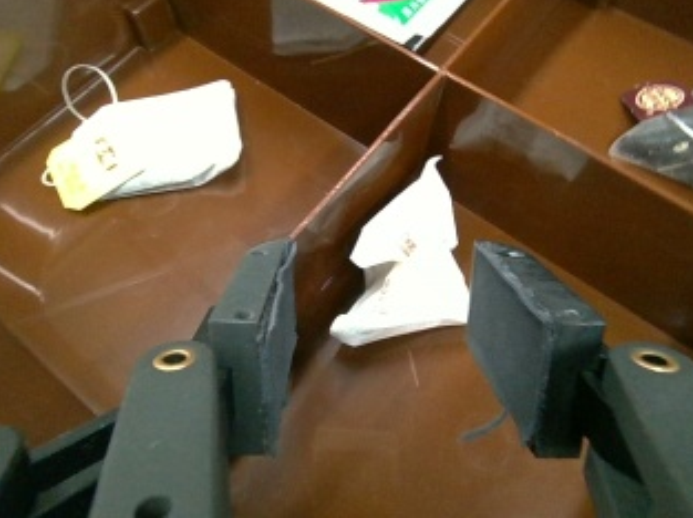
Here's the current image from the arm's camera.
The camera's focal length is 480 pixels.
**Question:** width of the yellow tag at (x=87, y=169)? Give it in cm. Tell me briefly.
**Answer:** The true width of the yellow tag at (x=87, y=169) is 2.3 centimeters.

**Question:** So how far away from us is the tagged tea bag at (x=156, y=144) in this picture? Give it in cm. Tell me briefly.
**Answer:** Looking through the camera, the tagged tea bag at (x=156, y=144) is about 16.3 centimeters away.

